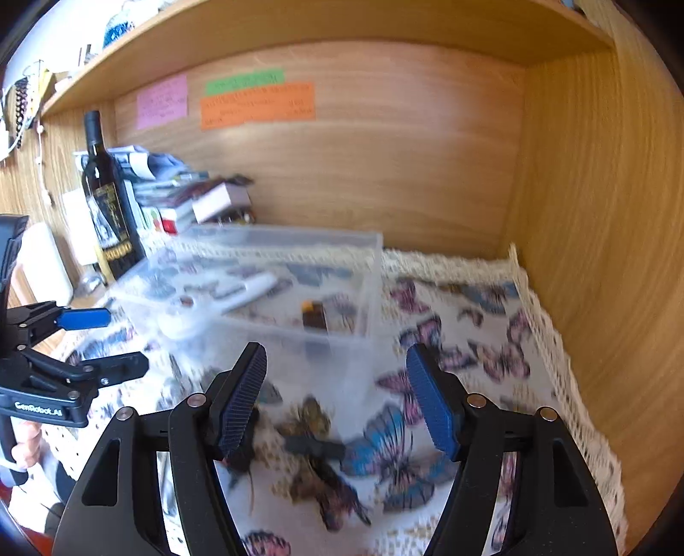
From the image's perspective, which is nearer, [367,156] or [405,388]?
[405,388]

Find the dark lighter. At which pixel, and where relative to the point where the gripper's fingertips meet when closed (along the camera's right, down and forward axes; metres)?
[314, 319], offset (-0.022, -0.001, 0.135)

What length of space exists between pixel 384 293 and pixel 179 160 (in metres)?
0.440

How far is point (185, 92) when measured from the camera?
0.318 metres

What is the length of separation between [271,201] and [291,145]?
0.336ft

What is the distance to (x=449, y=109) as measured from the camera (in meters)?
0.291

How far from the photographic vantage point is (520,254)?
0.301m

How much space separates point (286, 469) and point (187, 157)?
1.654 ft

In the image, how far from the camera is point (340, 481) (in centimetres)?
14.3

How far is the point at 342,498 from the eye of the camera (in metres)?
0.133

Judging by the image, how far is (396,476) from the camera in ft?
0.473

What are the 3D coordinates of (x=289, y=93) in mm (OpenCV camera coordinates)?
(-69, -284, 317)

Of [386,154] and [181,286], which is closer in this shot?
[181,286]

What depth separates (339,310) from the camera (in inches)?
11.53

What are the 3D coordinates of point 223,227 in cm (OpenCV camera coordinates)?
(-14.2, -7.1, 30.9)

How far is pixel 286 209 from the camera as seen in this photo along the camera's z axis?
42.8 centimetres

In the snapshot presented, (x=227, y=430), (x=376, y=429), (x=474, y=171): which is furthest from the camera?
(x=474, y=171)

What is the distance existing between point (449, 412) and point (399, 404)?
144mm
